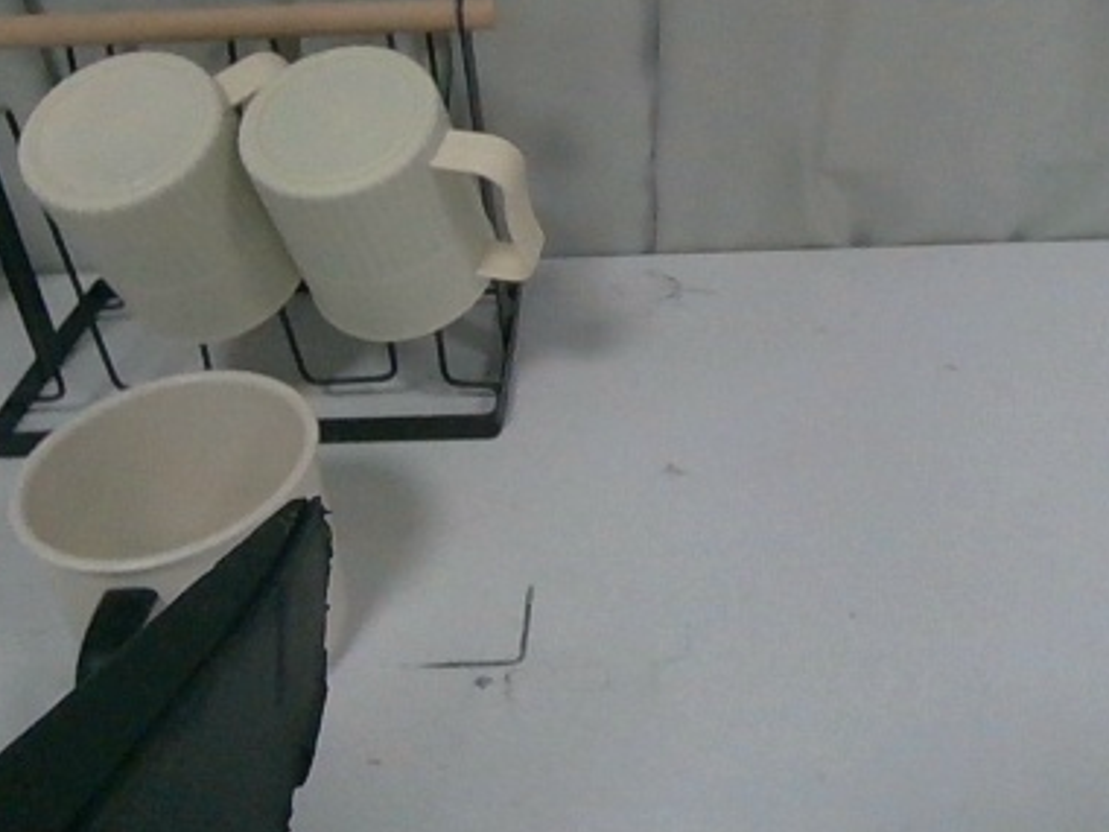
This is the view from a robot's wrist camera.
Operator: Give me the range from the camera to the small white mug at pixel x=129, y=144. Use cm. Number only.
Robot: 41
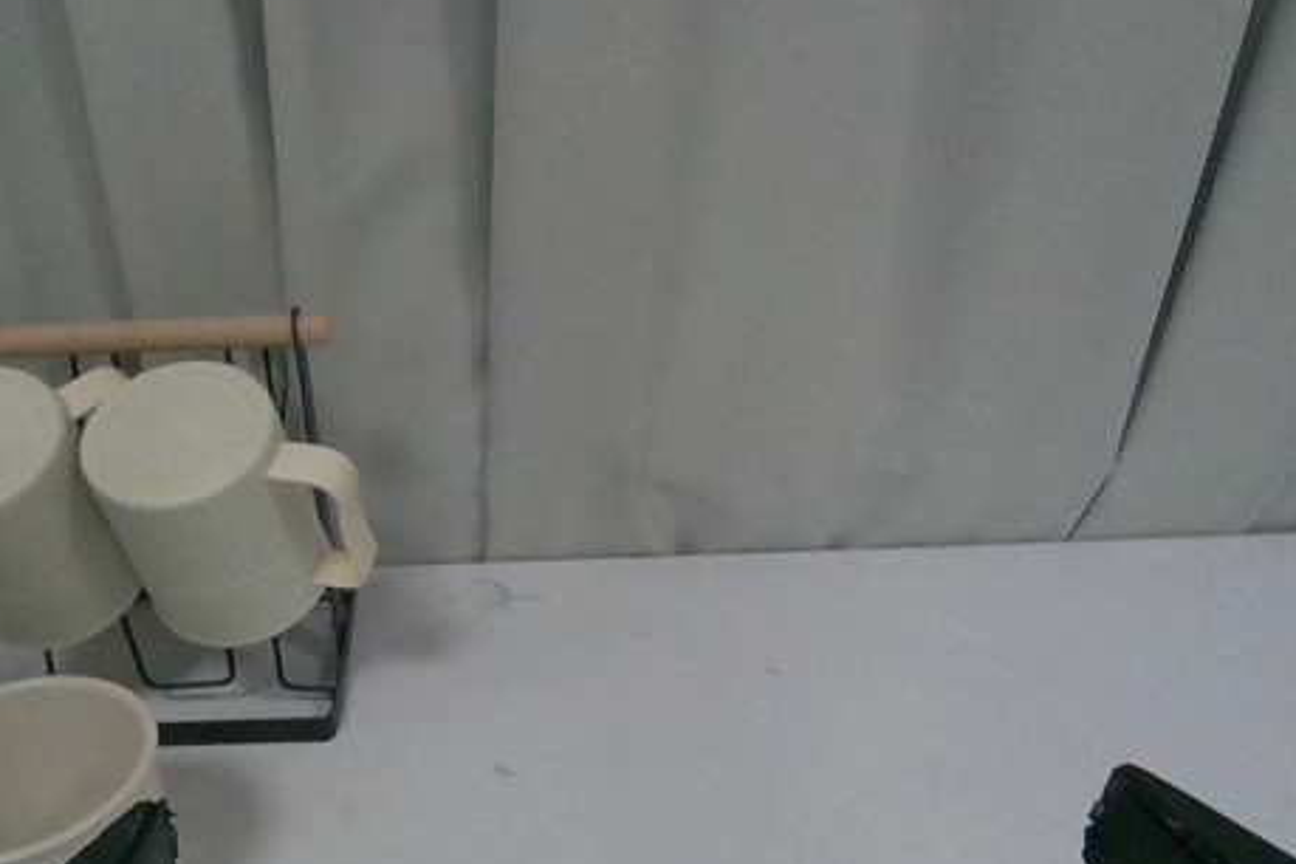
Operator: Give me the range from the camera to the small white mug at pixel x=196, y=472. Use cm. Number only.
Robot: 41
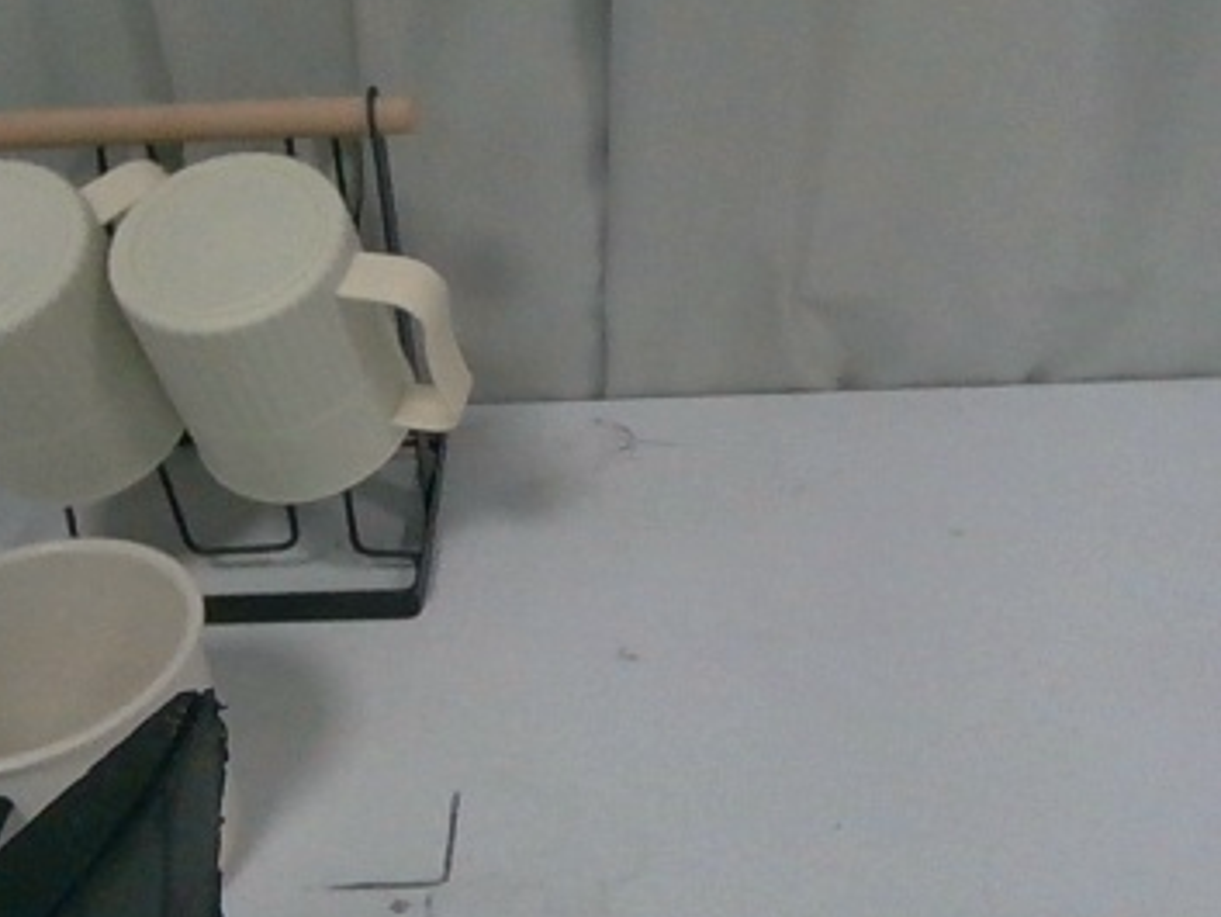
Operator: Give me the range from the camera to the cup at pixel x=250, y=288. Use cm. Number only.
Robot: 41
